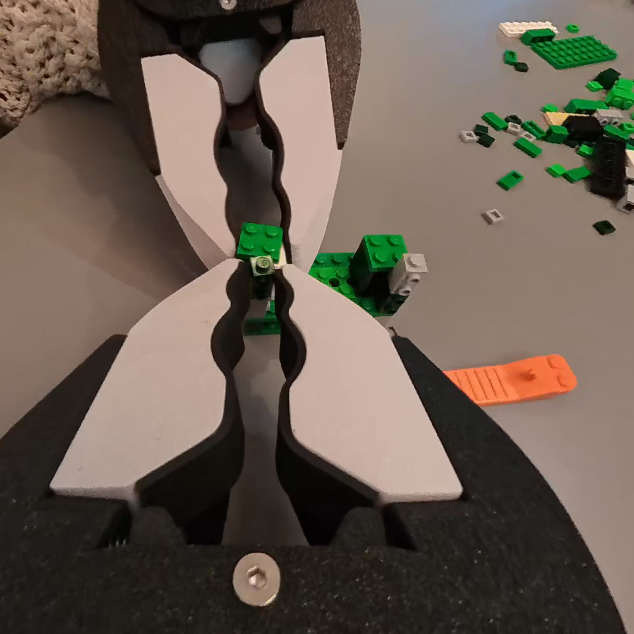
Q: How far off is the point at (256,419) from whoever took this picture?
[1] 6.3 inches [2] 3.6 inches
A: [1] 6.3 inches
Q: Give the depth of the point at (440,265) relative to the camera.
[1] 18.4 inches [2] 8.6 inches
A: [2] 8.6 inches
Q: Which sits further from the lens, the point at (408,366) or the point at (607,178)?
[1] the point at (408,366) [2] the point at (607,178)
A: [2] the point at (607,178)
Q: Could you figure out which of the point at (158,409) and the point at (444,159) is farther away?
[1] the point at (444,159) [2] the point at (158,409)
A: [1] the point at (444,159)
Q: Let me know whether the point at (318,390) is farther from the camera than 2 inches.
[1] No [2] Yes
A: [2] Yes
